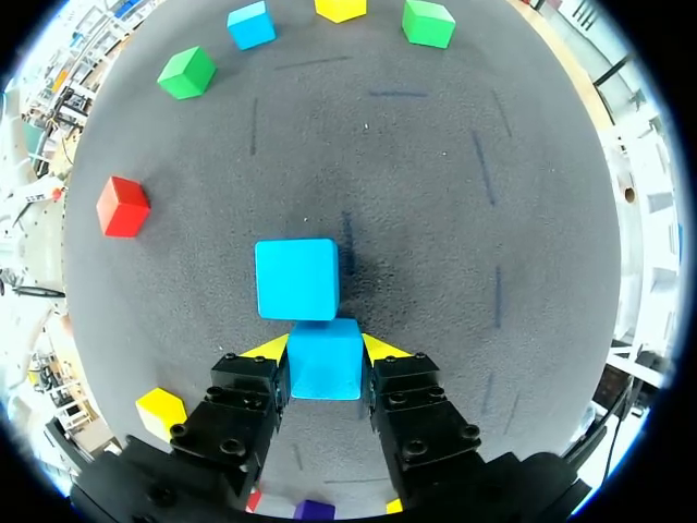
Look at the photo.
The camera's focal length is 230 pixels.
(1) In terms of width, is the neighbour smaller than 60 mm? (yes/no)
Solution: Yes.
(2) Imagine sliding the neighbour located at (295, 279) to where the held cube located at (325, 360) is: how far left/right, up/down and forward/back does it go, by the camera's axes?
Solution: Right 10 mm, down 32 mm, forward 1 mm.
